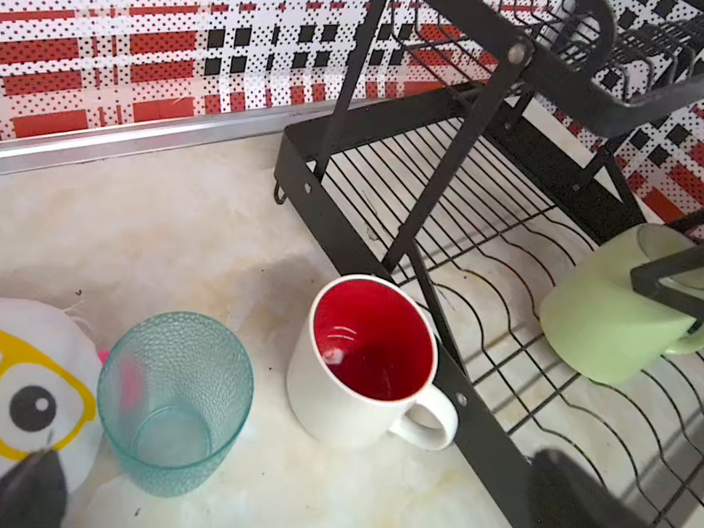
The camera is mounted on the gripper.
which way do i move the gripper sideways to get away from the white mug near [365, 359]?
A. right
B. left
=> B
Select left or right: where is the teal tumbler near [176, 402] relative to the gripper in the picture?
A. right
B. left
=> B
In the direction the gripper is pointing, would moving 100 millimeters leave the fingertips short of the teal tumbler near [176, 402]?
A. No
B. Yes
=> B
